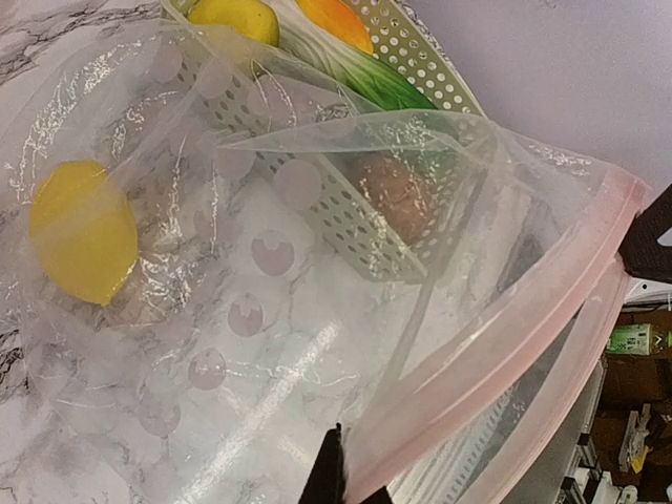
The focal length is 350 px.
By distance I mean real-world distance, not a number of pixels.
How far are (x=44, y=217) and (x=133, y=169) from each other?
0.236ft

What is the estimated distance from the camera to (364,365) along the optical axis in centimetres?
30.9

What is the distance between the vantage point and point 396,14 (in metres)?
0.290

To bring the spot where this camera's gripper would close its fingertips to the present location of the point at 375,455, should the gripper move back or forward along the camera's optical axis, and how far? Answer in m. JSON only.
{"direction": "back", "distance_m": 0.018}

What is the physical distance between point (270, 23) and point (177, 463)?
31.7cm

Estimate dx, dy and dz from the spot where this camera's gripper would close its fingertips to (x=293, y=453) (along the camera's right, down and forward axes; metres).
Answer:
(-0.041, 0.106, 0.167)

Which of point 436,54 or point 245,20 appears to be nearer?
point 245,20

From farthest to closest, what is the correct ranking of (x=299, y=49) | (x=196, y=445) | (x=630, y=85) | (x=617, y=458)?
(x=617, y=458)
(x=630, y=85)
(x=299, y=49)
(x=196, y=445)

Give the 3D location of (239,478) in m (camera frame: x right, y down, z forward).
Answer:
(-0.080, 0.170, 0.232)

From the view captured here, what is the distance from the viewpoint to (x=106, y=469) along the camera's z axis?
7.03 inches

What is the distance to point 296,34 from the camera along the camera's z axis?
0.253m

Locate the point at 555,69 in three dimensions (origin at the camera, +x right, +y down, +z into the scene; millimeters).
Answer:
(318, -282, 412)

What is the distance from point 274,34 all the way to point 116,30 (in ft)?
0.485

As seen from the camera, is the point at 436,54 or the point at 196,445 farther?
the point at 436,54

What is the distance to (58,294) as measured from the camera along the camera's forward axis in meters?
0.182

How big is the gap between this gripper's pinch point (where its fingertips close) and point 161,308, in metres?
0.182

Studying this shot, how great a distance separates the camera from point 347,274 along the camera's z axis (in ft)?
1.014

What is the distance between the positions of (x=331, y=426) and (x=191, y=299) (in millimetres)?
158

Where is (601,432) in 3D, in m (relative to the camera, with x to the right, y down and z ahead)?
(2.016, 1.348, 2.034)

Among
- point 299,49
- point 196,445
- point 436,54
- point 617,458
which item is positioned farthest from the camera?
point 617,458

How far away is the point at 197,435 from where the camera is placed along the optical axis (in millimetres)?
221

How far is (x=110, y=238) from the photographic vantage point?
195 millimetres

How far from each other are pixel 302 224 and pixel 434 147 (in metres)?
0.133

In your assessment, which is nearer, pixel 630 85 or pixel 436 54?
pixel 436 54

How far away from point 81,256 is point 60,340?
5.9 cm

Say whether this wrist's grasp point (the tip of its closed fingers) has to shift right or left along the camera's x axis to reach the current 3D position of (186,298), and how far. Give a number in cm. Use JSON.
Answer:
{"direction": "left", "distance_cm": 11.1}

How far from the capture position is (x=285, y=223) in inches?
11.09
